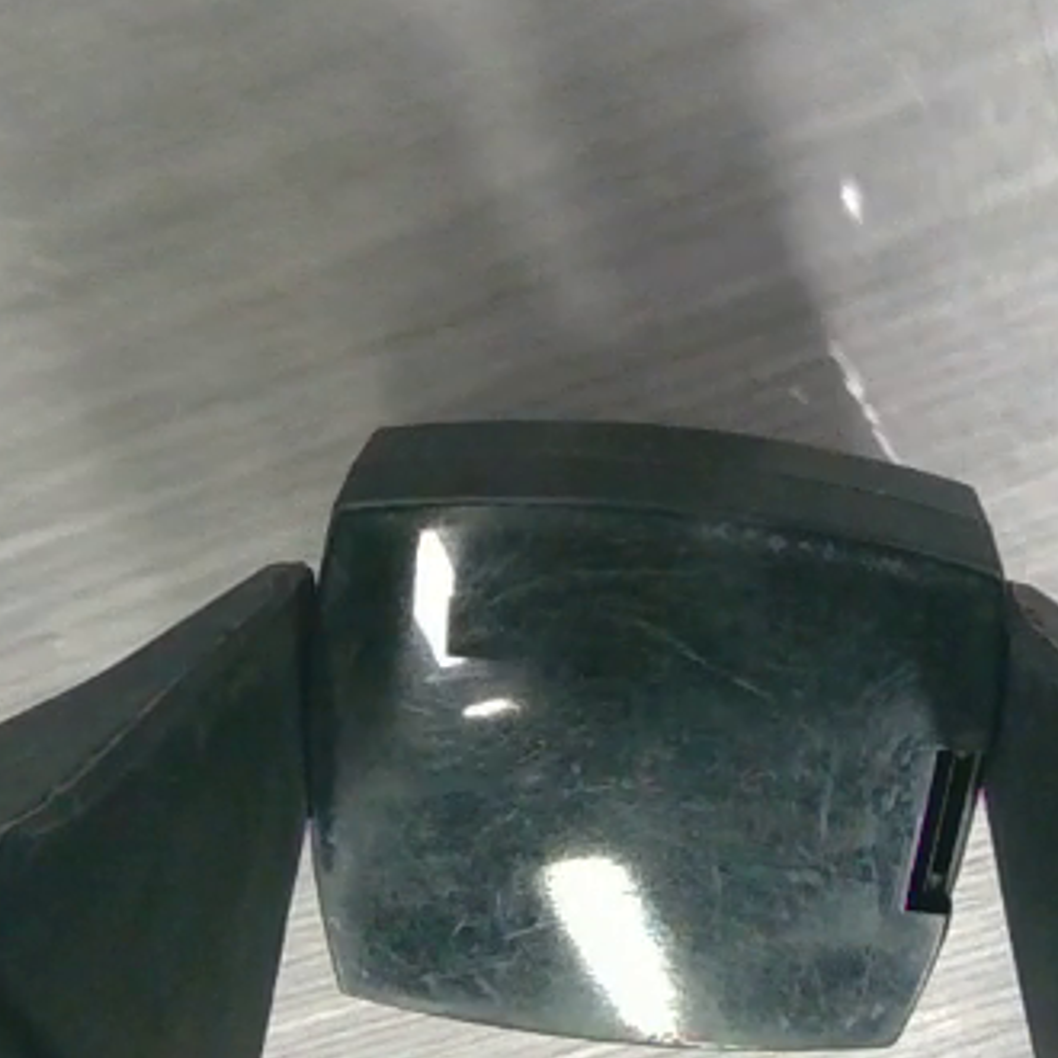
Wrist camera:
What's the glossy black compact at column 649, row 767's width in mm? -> 64 mm
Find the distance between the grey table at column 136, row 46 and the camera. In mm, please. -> 149 mm
